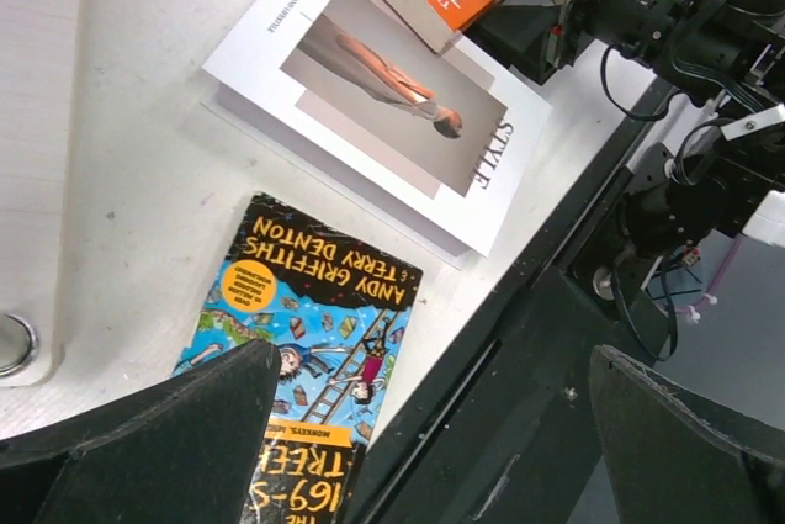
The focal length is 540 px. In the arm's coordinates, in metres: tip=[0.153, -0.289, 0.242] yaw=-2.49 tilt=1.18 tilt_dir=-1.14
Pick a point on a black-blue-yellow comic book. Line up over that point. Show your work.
Black-blue-yellow comic book: at (312, 292)
Going straight down, the gripper lands at: (281, 391)
Gap right in the picture ≈ 0.012 m
Gap up in the picture ≈ 0.063 m
Picture right, in the arm's axes = (cos(yaw), sin(yaw)) = (cos(-2.49), sin(-2.49)) = (-0.795, -0.606)
Picture up, in the arm's axes = (-sin(yaw), cos(yaw)) = (0.606, -0.795)
Move = gap right * picture right + gap up * picture up = 0.012 * (-0.795, -0.606) + 0.063 * (0.606, -0.795) = (0.029, -0.057) m
Goal = tip + move = (0.153, -0.289) + (0.029, -0.057) = (0.182, -0.346) m
Length of the move = sqrt(0.029^2 + (-0.057)^2) = 0.064 m
Lined up to begin with (within 0.02 m)? 0.064 >= 0.02, so no
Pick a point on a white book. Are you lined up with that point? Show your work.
White book: at (414, 123)
Going straight down, the gripper lands at: (281, 391)
Gap right in the picture ≈ 0.070 m
Gap up in the picture ≈ 0.188 m
Picture right, in the arm's axes = (cos(yaw), sin(yaw)) = (cos(-2.49), sin(-2.49)) = (-0.795, -0.606)
Picture up, in the arm's axes = (-sin(yaw), cos(yaw)) = (0.606, -0.795)
Move = gap right * picture right + gap up * picture up = 0.070 * (-0.795, -0.606) + 0.188 * (0.606, -0.795) = (0.058, -0.192) m
Goal = tip + move = (0.153, -0.289) + (0.058, -0.192) = (0.211, -0.481) m
Length of the move = sqrt(0.058^2 + (-0.192)^2) = 0.201 m
Lined up (within 0.02 m)? 0.201 >= 0.02, so no
